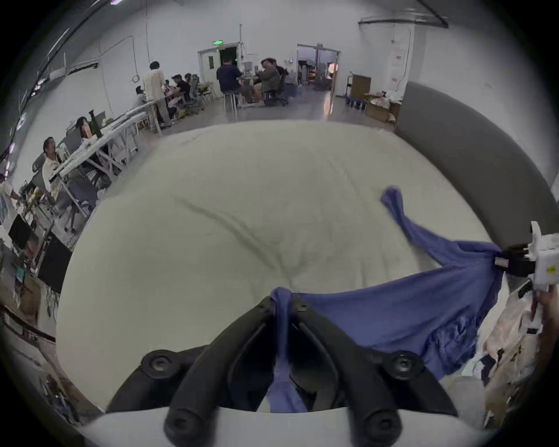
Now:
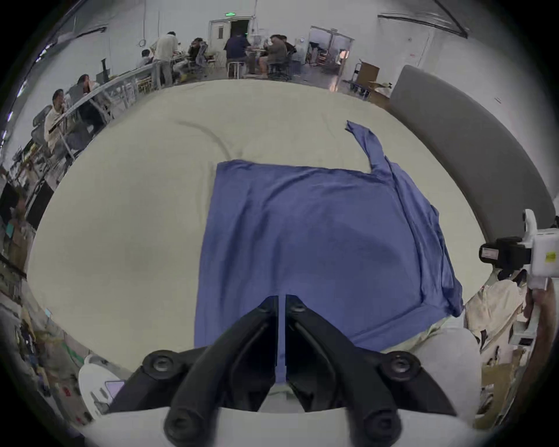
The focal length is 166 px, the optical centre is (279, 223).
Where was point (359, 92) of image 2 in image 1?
[355, 107]
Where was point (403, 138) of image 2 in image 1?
[421, 176]
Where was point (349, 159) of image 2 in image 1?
[385, 242]
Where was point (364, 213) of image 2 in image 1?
[402, 311]
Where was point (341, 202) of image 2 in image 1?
[383, 307]
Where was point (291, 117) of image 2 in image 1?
[316, 188]
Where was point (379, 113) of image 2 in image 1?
[391, 144]
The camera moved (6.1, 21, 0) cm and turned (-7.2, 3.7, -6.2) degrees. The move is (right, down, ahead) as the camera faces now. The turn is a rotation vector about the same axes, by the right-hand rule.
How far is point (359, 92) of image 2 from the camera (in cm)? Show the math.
Match in image 1: (355, 107)
Lens distortion: too large to triangulate
Depth ≈ 381.1 cm
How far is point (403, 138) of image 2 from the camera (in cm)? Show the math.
Match in image 1: (421, 176)
Lens distortion: too large to triangulate
Depth ≈ 65.4 cm
